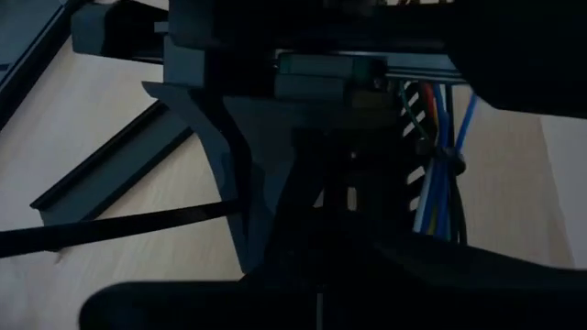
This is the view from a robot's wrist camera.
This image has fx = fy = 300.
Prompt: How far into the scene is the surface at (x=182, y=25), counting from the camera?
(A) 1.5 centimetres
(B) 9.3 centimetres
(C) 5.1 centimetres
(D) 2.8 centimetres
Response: (B) 9.3 centimetres

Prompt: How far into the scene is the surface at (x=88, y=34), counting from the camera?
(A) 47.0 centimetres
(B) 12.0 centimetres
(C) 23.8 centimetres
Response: (B) 12.0 centimetres

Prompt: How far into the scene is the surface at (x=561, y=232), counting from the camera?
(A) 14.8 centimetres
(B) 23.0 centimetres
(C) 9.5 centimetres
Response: (A) 14.8 centimetres

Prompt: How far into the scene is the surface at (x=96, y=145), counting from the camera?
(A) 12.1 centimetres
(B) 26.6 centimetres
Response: (B) 26.6 centimetres

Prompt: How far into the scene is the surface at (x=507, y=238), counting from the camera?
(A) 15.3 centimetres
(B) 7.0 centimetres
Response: (A) 15.3 centimetres

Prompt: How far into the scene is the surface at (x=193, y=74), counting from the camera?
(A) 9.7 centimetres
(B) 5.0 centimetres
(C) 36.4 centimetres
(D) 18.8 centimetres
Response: (A) 9.7 centimetres

